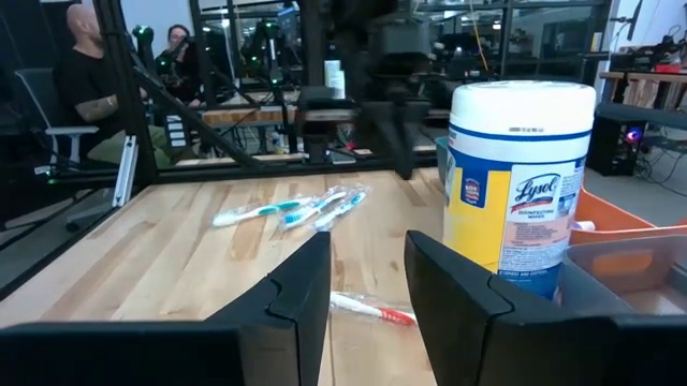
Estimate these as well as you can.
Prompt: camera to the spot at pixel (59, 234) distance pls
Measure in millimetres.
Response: Approximately 561mm.

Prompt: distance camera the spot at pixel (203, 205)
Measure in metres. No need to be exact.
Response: About 0.63m.

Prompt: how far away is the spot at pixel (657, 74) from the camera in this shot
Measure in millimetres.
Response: Looks like 2771mm.

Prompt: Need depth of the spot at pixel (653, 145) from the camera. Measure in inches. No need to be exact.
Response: It's roughly 111in from the lens.

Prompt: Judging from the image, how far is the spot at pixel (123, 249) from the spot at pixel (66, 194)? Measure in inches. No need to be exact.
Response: Approximately 16in.

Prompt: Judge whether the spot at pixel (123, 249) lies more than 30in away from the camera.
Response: No

